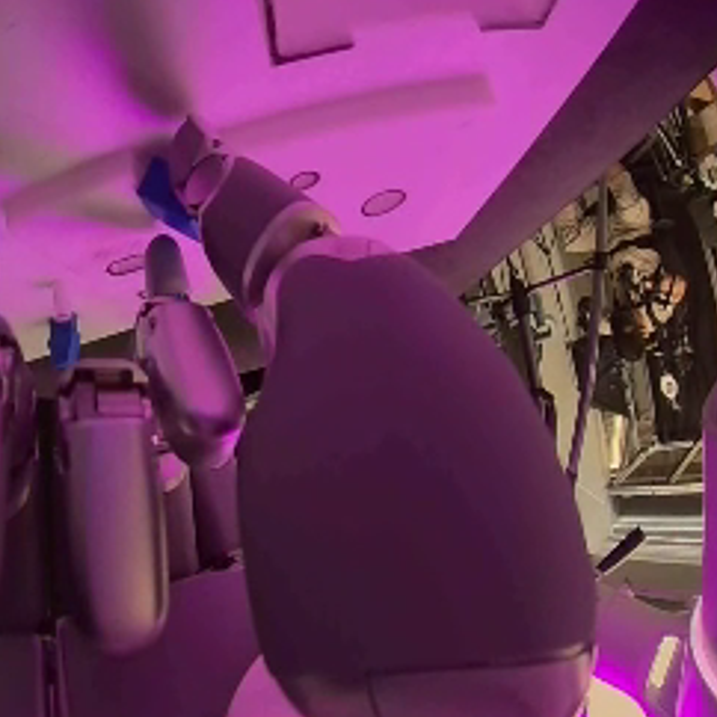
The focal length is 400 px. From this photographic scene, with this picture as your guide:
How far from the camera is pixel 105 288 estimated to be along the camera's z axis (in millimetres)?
170

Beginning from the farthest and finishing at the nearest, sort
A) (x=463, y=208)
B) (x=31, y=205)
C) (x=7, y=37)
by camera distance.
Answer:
(x=463, y=208) > (x=31, y=205) > (x=7, y=37)

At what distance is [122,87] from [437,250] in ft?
0.927

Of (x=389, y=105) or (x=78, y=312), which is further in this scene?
(x=78, y=312)

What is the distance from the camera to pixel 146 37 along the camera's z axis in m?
0.074

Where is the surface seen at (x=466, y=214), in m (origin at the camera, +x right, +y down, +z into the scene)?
(0.073, -0.074, 0.257)

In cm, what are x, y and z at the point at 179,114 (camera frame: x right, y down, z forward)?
(-5.1, -5.9, 10.2)

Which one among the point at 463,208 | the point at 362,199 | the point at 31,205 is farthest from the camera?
the point at 463,208

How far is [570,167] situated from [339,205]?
181 mm

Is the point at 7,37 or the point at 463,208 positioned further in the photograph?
the point at 463,208

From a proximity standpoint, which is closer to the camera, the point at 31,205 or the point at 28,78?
the point at 28,78

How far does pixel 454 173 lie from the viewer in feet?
0.613

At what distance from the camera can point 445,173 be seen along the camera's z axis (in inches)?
7.15

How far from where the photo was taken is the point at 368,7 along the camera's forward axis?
0.247 feet

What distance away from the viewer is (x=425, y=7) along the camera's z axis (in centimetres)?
7.8

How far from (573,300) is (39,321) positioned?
2.705 m

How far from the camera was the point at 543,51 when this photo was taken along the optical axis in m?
0.128

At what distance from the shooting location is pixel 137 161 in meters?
0.108

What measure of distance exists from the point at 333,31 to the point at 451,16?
29 mm

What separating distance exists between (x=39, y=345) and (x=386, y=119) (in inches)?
10.29

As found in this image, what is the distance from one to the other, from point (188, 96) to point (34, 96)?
0.044 m

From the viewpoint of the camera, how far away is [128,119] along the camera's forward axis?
0.094 m

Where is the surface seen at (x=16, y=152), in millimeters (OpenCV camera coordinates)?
(-98, -49, 81)
